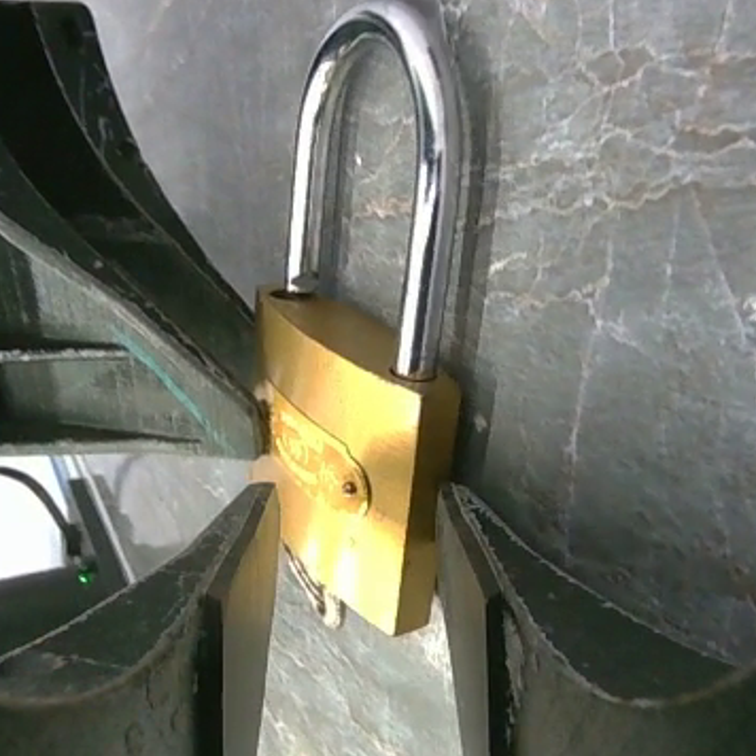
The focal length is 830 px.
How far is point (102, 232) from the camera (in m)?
0.193
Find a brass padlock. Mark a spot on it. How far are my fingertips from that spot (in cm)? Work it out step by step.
Where the fingertips would meet: pixel (361, 504), depth ≈ 14.9 cm
Brass padlock: pixel (359, 402), depth ≈ 15.0 cm
Forward = object depth − fingertip depth = 15.0 − 14.9 = 0.1 cm
Right of the fingertips ≈ 0.0 cm
Down from the fingertips ≈ -1.8 cm
Distance = √(forward² + right² + down²) = √(0.1² + 0.0² + (-1.8)²) = 1.8 cm
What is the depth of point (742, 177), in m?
0.093
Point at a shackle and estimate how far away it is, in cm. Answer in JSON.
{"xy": [391, 24], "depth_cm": 14.1}
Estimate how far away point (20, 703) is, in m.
0.042
